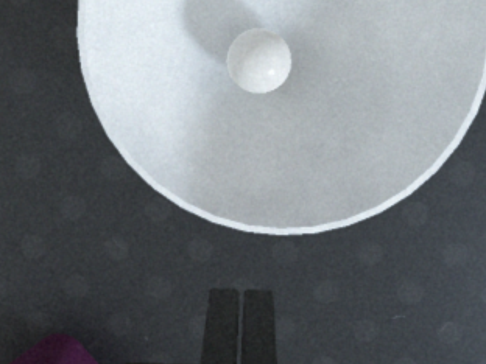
Question: Of the point at (x=251, y=328) and the ball at (x=259, y=61), which has the smaller depth?
Answer: The point at (x=251, y=328).

Question: Report the point-to-point distance between the ball at (x=259, y=61) and the point at (x=159, y=24).
Answer: Approx. 54 mm.

Question: Where along the depth axis is the point at (x=159, y=24), counting from the camera?
Answer: Approx. 348 mm.

